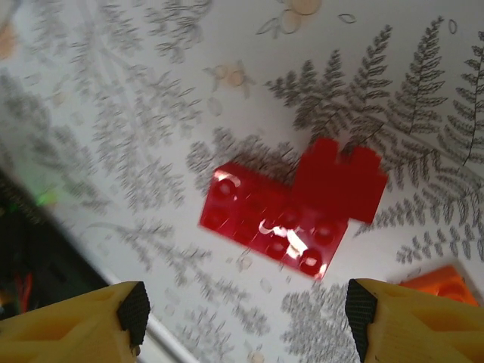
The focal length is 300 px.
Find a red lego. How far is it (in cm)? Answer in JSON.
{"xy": [252, 209], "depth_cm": 13.2}
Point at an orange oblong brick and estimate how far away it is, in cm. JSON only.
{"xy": [444, 283], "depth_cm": 12.6}
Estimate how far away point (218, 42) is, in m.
0.140
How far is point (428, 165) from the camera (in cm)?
12.5
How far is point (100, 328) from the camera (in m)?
0.064
